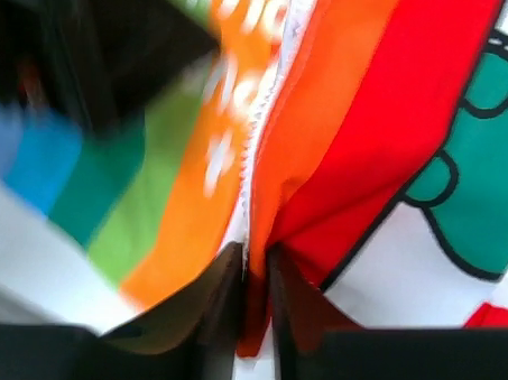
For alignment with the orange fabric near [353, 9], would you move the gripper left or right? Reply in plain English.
Right!
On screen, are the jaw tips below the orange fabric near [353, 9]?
Yes
